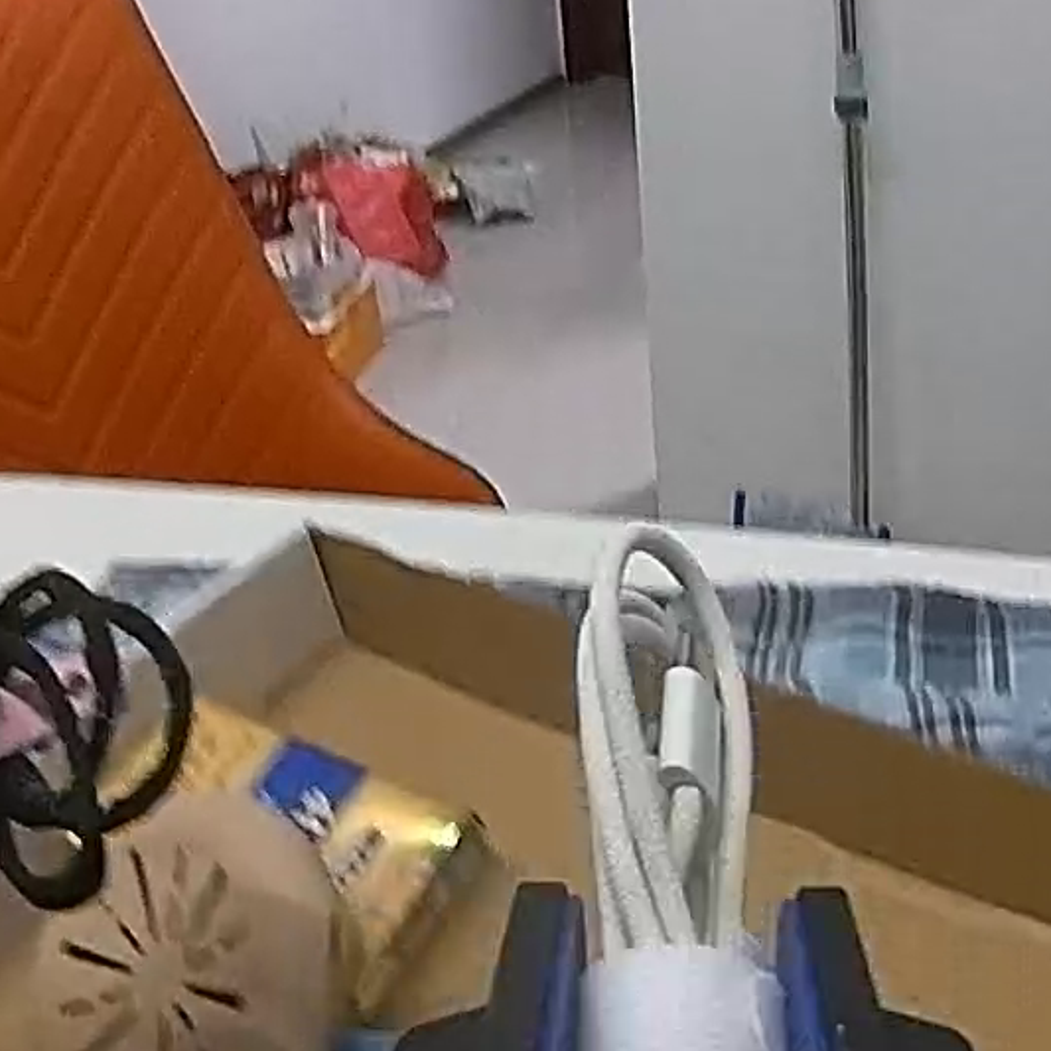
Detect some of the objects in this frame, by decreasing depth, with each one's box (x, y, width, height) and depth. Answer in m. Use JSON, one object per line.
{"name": "clear plastic bag", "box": [455, 152, 83, 73], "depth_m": 2.950}
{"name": "clear plastic bag", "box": [367, 258, 88, 69], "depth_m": 2.405}
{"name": "red plastic bag", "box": [319, 156, 129, 124], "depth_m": 2.346}

